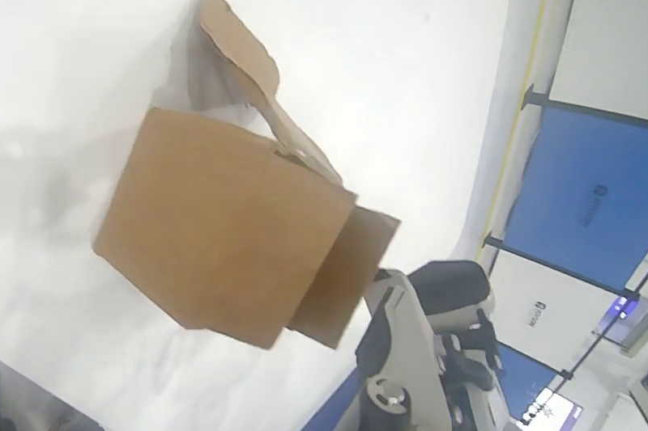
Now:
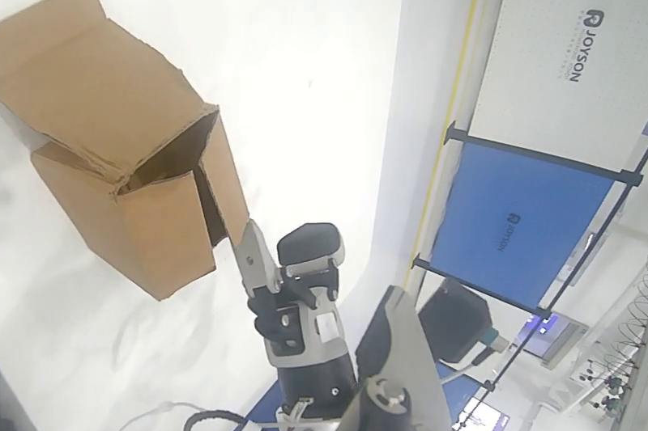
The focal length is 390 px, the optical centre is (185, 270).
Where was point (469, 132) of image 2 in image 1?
[549, 95]
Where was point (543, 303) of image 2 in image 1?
[631, 285]
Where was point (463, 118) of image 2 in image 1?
[543, 80]
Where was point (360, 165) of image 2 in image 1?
[468, 118]
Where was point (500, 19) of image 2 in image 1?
out of view
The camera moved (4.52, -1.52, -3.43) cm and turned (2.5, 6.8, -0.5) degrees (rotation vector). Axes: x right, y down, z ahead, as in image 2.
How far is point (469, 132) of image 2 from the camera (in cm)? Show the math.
Match in image 1: (549, 95)
Lens distortion: too large to triangulate
Depth ~ 275.6 cm
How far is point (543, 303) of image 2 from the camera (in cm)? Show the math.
Match in image 1: (631, 285)
Lens distortion: too large to triangulate
Depth ~ 312.9 cm
